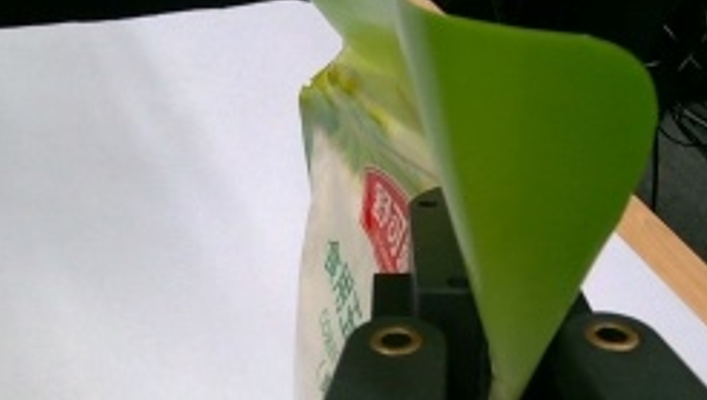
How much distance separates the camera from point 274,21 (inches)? 25.1 in or so.
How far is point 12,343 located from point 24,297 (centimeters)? Close to 3.1 cm.
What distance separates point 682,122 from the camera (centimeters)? The camera is 184.3 cm from point 682,122.
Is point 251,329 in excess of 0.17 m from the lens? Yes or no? yes
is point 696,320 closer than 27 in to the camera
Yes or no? yes
